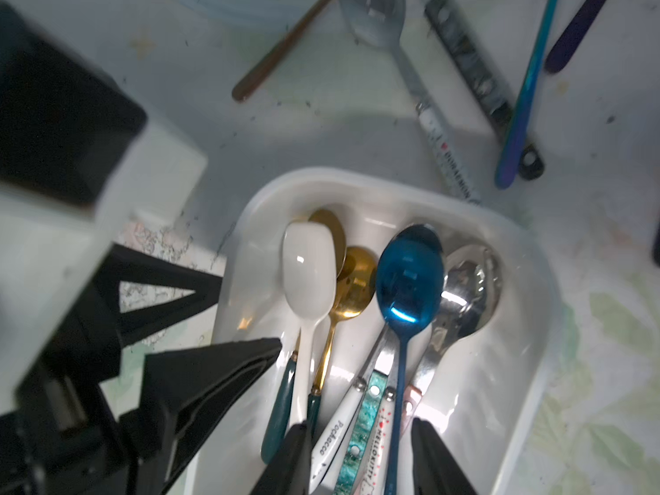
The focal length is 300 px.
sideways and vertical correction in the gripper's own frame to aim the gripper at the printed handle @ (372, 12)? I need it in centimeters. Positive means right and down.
1.3, -13.6
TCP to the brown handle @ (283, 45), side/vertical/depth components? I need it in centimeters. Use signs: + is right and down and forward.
-4.8, -12.0, 18.3
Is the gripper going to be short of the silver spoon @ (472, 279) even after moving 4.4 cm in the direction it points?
yes
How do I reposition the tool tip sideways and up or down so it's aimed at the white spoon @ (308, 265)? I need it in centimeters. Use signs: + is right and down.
-2.6, -0.5
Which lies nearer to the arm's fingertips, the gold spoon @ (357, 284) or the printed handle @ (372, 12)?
gold spoon
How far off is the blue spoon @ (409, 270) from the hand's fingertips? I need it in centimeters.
9.5
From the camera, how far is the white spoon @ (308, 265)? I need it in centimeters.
17.8
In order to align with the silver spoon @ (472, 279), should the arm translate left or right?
right
